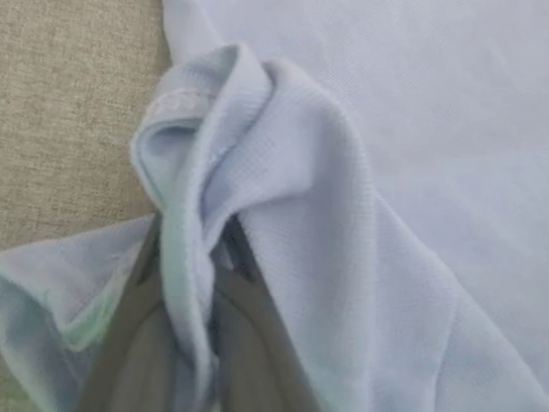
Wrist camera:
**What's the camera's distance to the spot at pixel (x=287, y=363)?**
roughly 7.0 cm

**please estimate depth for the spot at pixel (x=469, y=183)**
roughly 19.3 cm

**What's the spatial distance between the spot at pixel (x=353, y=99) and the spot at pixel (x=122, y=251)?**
roughly 10.2 cm

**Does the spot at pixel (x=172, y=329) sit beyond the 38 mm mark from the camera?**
yes

